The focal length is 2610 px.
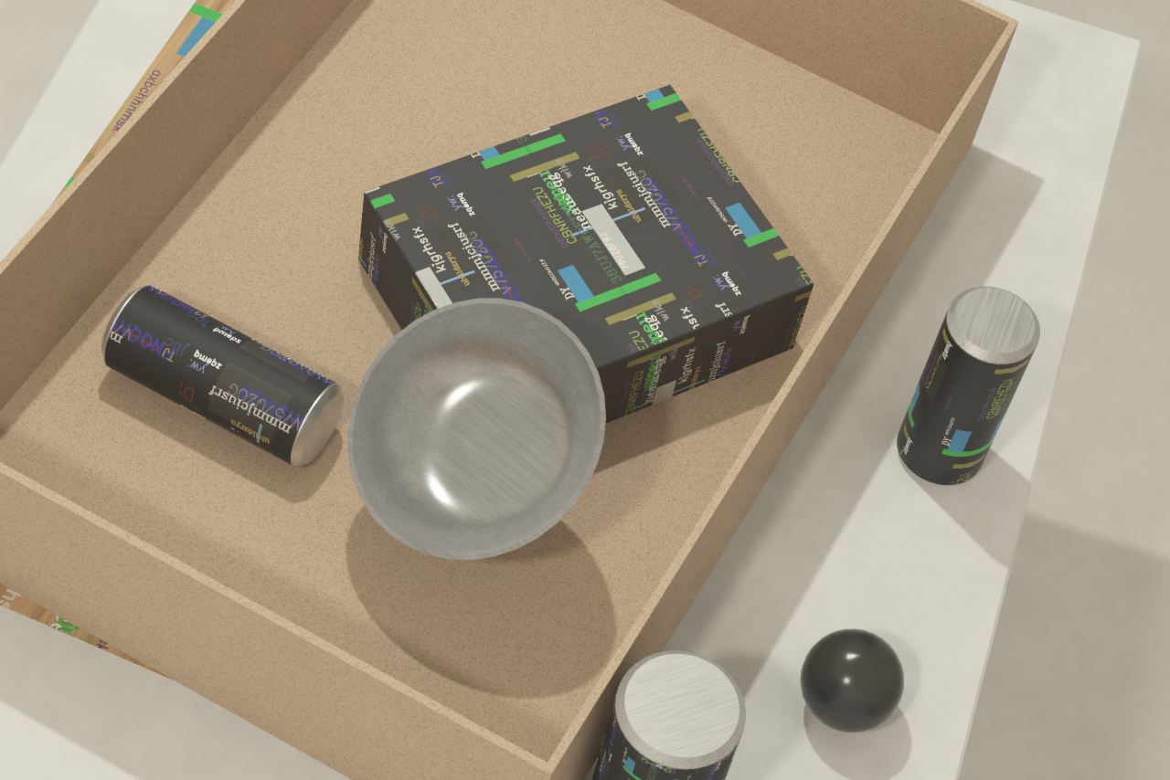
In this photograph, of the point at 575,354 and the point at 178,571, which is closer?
the point at 178,571

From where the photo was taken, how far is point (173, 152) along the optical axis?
5.053ft

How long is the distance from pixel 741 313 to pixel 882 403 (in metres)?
0.12

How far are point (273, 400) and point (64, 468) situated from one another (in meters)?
0.13

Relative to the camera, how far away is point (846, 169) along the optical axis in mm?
1670

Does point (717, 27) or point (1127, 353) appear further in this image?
point (1127, 353)

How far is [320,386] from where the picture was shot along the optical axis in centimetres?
146.1

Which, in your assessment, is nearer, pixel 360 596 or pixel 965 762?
pixel 360 596

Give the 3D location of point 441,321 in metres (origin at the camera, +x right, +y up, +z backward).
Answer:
(-0.079, 0.038, -1.435)

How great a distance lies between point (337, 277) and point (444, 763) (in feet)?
1.21

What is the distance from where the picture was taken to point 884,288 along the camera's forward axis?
5.314 ft

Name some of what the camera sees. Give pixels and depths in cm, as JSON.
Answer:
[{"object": "box", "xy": [600, 247], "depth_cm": 152.3}, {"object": "bowl", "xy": [476, 428], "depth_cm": 144.7}]

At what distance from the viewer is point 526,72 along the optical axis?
5.520 ft

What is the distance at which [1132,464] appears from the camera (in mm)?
2331

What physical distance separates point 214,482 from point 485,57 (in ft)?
1.21

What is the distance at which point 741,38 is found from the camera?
1723 mm

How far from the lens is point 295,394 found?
1.46 m

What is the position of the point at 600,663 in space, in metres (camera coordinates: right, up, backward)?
(0.008, -0.151, -1.442)
